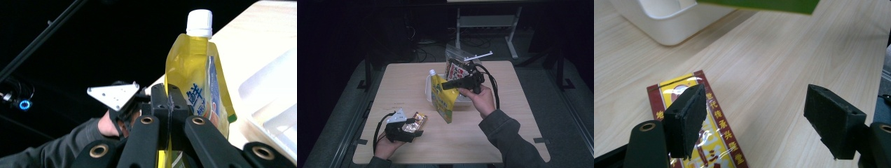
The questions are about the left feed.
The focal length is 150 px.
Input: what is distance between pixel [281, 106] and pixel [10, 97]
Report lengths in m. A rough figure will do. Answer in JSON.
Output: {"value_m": 1.36}
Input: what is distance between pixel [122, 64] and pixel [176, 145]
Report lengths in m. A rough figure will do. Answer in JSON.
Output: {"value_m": 1.06}
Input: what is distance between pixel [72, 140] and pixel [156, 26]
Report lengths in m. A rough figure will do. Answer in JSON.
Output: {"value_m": 0.85}
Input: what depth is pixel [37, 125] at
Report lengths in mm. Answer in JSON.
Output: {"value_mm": 1177}
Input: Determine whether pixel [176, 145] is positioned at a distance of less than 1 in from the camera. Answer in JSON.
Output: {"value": false}
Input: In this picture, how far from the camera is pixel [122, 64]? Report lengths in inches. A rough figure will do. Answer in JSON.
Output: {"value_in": 43}
